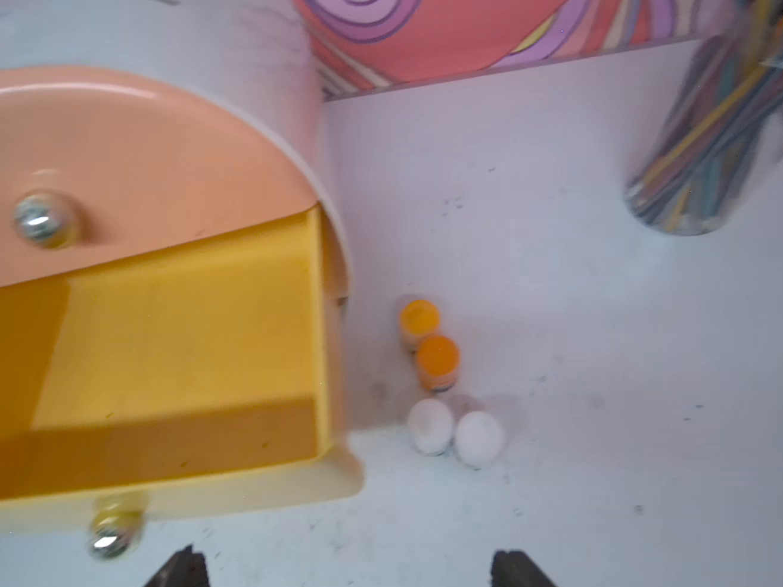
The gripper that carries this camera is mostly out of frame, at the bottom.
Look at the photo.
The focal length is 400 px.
Centering the tool tip on the yellow drawer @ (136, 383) calls for a sideways translation of 0.146 meters left.
Ignoring sideways offset, the yellow drawer is ahead of the fingertips along the tool axis by 0.160 meters.
